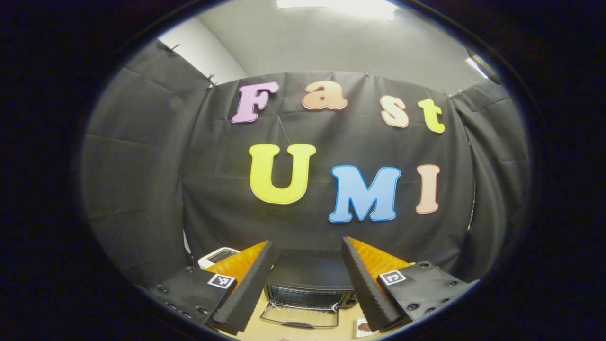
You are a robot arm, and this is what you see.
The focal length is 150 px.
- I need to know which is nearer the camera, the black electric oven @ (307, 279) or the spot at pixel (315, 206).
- the black electric oven @ (307, 279)
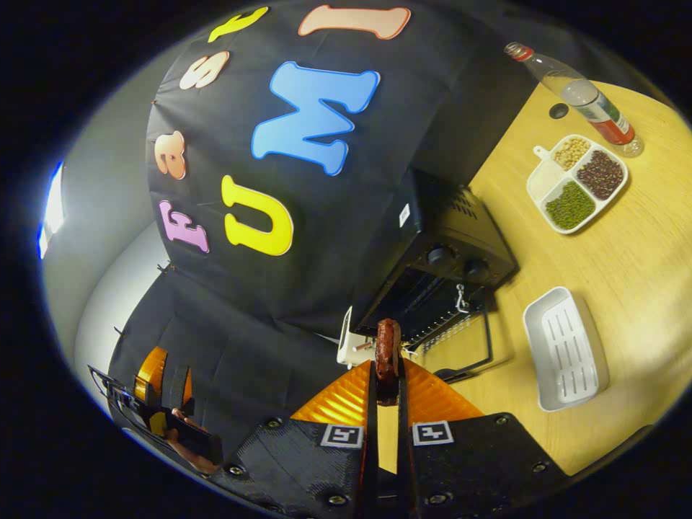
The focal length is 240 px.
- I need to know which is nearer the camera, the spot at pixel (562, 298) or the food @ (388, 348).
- the food @ (388, 348)
